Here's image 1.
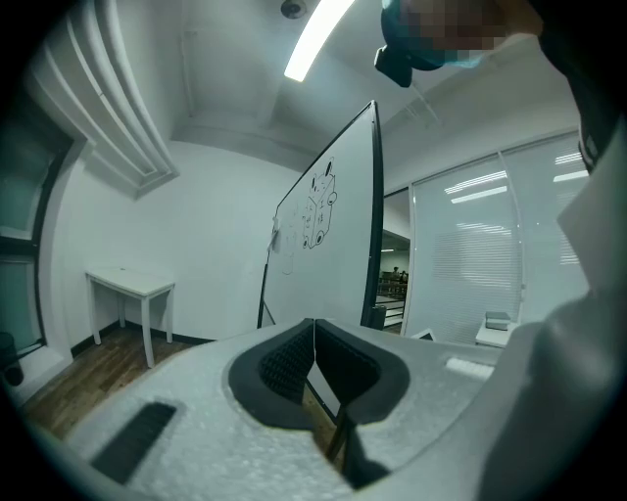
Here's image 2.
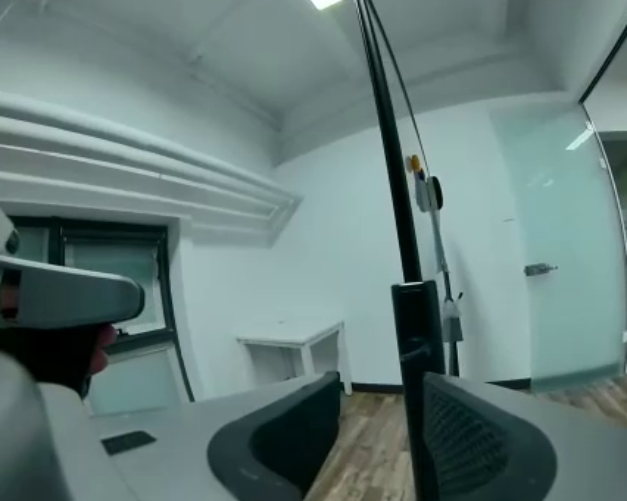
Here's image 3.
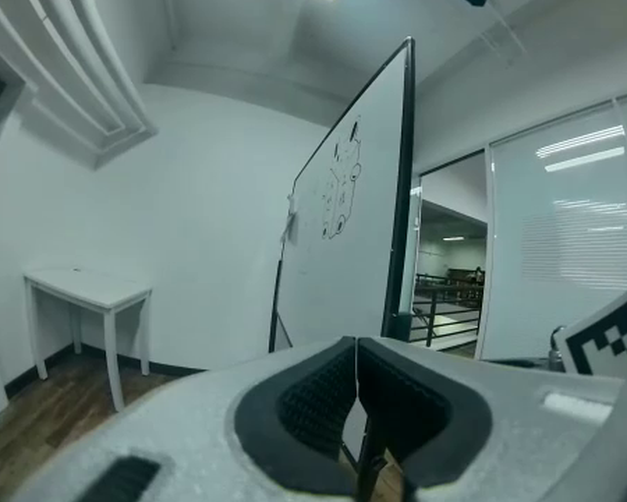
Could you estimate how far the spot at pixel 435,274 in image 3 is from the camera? I'd say 2.25 meters.
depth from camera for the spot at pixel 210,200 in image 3 That's 1.69 meters.
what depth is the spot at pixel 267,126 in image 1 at I'd say 1.89 meters.
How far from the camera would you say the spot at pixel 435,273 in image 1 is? Somewhere near 1.25 meters.
